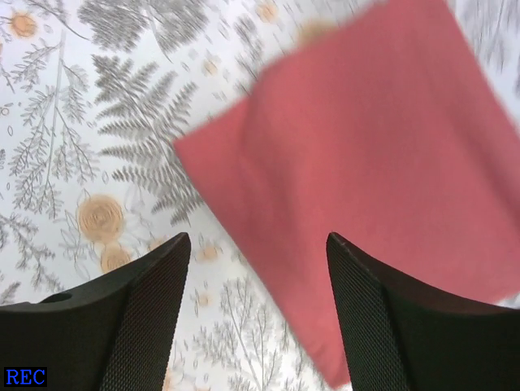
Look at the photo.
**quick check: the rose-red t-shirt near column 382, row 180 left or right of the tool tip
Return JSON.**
{"value": "right"}

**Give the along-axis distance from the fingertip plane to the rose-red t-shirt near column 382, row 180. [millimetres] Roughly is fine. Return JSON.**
{"value_mm": 87}

